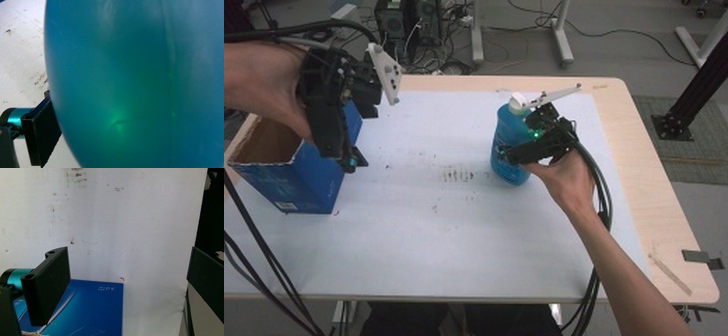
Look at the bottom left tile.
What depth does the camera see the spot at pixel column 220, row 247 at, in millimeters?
About 399 mm.
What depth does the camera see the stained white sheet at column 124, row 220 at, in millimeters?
About 309 mm.
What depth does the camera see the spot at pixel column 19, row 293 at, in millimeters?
About 76 mm.
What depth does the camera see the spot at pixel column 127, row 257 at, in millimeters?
About 329 mm.
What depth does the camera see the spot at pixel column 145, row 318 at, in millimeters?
About 368 mm.
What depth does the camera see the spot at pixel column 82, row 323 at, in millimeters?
About 220 mm.
